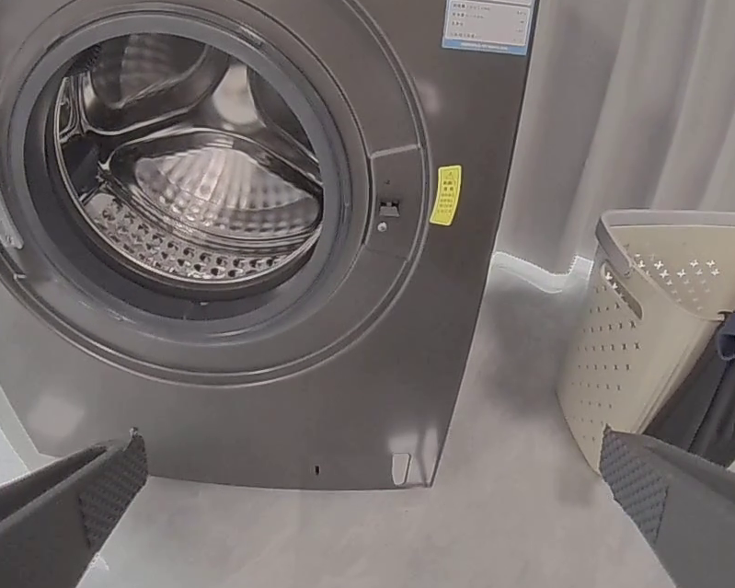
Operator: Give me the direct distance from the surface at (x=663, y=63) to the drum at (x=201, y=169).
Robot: roughly 0.945 m
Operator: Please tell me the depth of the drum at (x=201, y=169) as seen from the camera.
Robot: Close to 0.682 m.
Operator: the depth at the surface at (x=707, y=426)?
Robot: The depth is 0.514 m.
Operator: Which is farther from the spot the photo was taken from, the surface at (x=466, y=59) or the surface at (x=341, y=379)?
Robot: The surface at (x=341, y=379) is more distant.
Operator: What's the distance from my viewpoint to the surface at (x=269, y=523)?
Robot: The camera is 0.645 m from the surface at (x=269, y=523).
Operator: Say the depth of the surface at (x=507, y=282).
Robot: I'd say 1.125 m.
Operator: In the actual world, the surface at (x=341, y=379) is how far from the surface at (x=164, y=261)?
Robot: roughly 0.255 m
